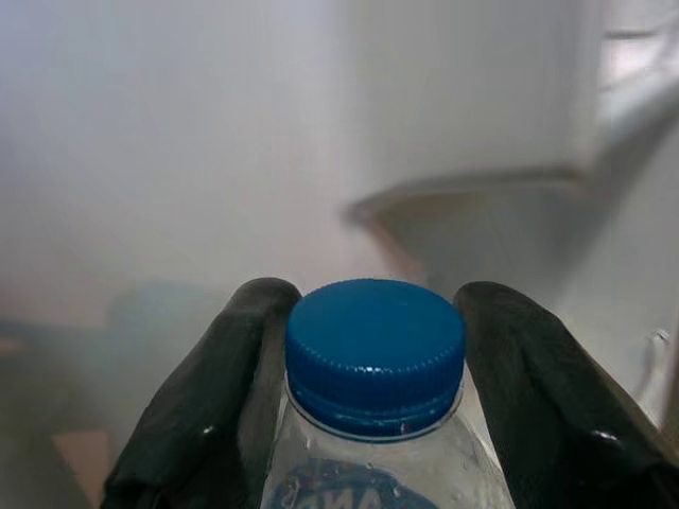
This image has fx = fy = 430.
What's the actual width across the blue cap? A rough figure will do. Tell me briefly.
Just about 3 cm.
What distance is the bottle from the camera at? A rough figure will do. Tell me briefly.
Approximately 7 cm.
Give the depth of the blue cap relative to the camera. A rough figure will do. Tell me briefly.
Roughly 7 cm from the viewpoint.
